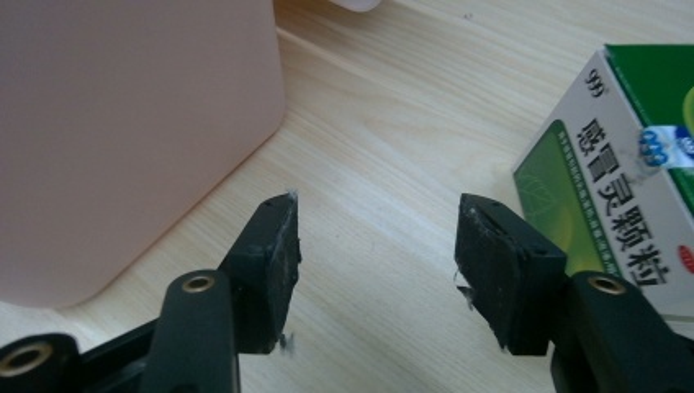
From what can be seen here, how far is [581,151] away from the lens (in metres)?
0.133

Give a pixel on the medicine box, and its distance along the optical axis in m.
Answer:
(622, 179), 0.114 m

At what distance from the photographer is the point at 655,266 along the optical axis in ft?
0.334

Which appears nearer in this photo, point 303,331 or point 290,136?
point 303,331

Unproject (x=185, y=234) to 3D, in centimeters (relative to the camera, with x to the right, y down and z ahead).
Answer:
(-7.5, 1.8, 16.6)

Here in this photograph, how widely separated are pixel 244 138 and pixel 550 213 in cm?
14.4

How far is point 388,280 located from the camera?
0.158m

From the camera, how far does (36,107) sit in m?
0.093

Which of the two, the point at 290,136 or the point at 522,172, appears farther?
the point at 290,136

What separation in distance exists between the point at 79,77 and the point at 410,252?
13.6 cm

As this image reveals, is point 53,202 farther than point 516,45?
No

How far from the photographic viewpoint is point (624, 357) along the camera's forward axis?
0.165 ft

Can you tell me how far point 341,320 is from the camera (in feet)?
0.488

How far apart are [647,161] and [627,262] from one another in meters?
0.032

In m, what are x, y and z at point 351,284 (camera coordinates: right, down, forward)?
(0.002, 0.039, 0.156)

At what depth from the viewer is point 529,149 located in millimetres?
169

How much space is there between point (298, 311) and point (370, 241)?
1.77 inches

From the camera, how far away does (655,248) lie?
102 millimetres
